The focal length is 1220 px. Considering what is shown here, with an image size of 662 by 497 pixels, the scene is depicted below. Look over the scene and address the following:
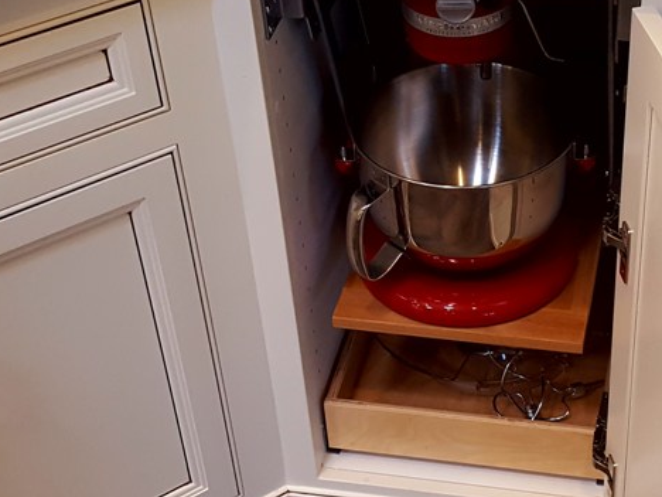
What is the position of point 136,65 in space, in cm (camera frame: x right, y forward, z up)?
(-17, 112, 17)

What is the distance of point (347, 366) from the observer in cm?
153

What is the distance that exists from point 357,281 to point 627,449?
0.39 m

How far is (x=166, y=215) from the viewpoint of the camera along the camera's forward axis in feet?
4.00

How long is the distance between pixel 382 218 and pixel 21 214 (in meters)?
0.43

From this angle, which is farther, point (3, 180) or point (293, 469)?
point (293, 469)

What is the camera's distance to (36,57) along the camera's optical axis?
107 cm

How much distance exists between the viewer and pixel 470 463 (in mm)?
1470

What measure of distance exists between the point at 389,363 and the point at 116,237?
48 cm

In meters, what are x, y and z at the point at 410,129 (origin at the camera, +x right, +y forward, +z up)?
(0.10, 1.51, 0.15)

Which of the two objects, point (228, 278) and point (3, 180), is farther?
point (228, 278)

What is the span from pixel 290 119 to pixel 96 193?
0.24m

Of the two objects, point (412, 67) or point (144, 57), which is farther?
point (412, 67)

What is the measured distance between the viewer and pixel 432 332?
1413 mm

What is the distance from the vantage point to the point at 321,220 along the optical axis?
144cm

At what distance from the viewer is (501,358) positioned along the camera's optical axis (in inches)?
61.3

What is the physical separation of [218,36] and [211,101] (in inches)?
2.7

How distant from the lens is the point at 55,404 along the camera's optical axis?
127 centimetres

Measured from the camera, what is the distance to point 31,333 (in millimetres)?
1216

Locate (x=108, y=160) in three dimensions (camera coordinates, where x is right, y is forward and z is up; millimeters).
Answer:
(-205, 1150, 81)

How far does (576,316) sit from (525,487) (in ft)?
0.72
